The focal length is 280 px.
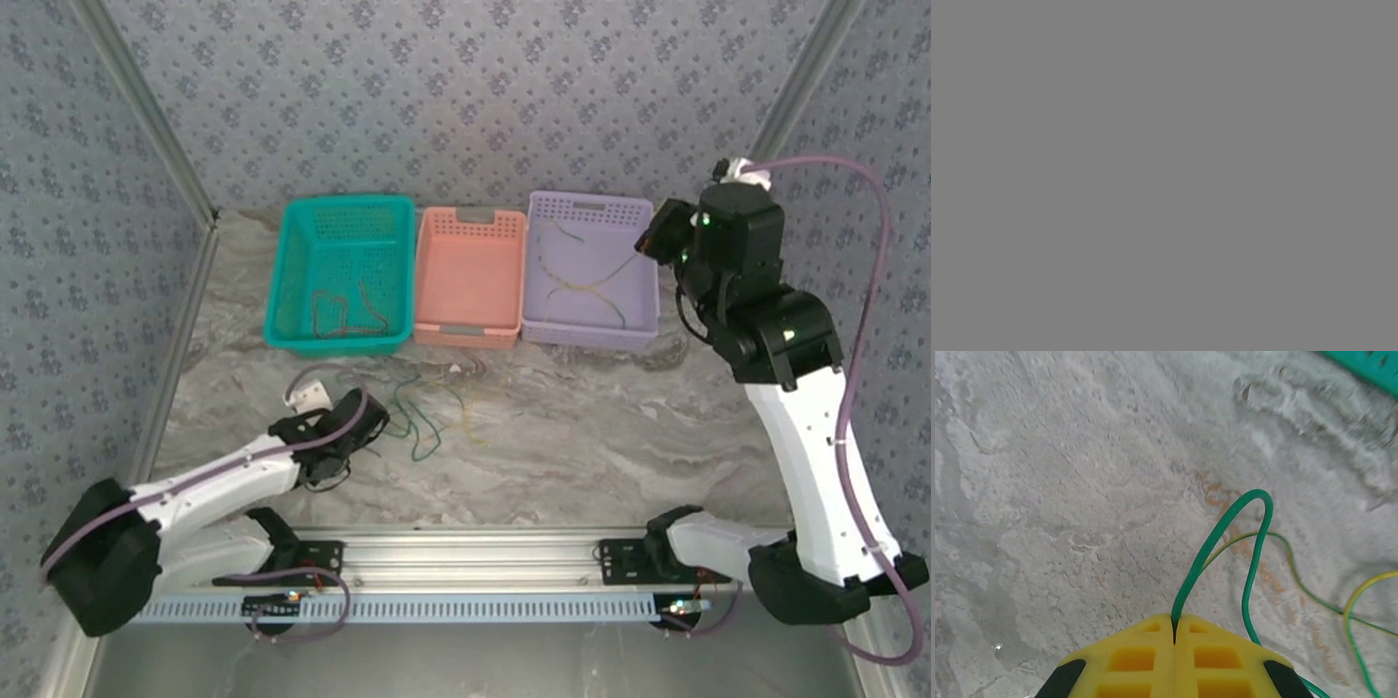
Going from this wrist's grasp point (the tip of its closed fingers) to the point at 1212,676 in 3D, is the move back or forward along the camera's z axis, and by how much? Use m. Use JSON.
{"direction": "back", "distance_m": 0.034}

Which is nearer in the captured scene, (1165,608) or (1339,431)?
(1165,608)

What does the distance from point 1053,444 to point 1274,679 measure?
12.8 centimetres

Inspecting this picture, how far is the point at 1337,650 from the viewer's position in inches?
5.41

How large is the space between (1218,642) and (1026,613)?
8.9cm

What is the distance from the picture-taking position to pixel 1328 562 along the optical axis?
143mm

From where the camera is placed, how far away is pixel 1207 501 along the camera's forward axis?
139 mm

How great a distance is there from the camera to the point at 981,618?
0.118m

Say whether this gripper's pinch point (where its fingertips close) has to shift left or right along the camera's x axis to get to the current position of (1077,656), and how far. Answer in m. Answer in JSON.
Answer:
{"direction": "left", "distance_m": 0.023}

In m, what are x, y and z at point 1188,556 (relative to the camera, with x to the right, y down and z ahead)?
(0.009, 0.015, 0.134)

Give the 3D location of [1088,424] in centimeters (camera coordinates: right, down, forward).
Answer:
(-3.9, -4.9, 13.7)

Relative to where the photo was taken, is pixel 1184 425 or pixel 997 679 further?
pixel 1184 425

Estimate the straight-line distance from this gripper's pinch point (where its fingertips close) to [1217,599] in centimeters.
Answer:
4.5

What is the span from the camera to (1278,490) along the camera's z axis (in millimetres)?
145

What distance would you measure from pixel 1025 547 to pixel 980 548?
0.019m

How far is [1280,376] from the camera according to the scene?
0.156 meters

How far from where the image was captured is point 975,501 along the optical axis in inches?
4.91

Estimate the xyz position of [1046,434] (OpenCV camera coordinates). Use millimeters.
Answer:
(-58, -43, 133)

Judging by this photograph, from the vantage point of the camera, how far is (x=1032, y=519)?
0.416ft

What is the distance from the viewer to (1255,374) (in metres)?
0.154

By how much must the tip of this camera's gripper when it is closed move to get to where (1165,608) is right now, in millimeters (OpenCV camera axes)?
(-3, 3, 36)

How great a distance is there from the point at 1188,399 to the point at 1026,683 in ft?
0.496

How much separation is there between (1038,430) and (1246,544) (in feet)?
0.374

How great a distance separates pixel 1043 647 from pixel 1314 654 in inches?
4.93
